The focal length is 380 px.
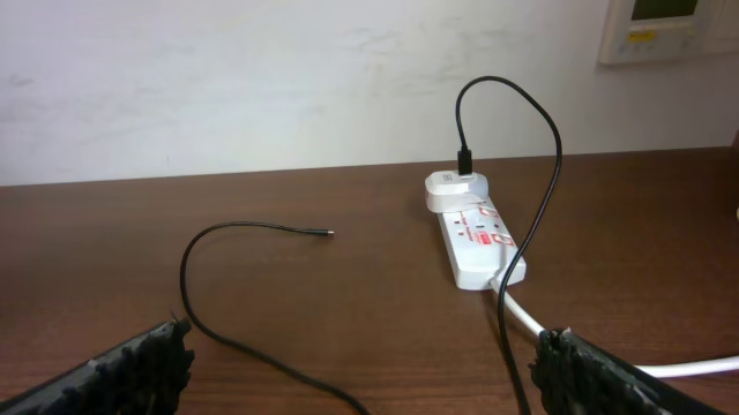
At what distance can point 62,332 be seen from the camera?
340 millimetres

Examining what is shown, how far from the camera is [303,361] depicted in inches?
11.58

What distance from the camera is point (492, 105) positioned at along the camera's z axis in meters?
0.571

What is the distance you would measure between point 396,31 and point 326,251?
0.327 metres

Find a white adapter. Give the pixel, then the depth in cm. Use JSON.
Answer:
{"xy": [453, 190], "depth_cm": 43.8}

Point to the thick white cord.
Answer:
[513, 304]

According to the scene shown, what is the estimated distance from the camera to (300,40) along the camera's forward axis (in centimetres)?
53.4

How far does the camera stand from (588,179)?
0.525m

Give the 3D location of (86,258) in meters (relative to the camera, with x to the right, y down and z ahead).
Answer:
(-0.333, 0.062, 0.442)

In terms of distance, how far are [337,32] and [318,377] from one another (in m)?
0.449

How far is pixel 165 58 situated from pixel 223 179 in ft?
0.645

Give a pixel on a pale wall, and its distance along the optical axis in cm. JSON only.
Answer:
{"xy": [290, 81], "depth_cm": 56.1}

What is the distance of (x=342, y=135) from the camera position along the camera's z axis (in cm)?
60.0

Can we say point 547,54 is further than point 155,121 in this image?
No

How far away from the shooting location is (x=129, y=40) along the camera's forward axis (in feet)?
1.767

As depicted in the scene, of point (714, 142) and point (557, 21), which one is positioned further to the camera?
point (714, 142)

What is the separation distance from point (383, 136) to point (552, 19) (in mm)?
285

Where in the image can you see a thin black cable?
(183,277)

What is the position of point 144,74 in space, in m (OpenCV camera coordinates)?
(-0.334, -0.200, 0.561)

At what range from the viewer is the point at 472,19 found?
514 mm

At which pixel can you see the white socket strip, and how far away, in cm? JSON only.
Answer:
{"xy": [479, 235], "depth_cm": 38.1}

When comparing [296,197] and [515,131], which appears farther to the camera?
[515,131]
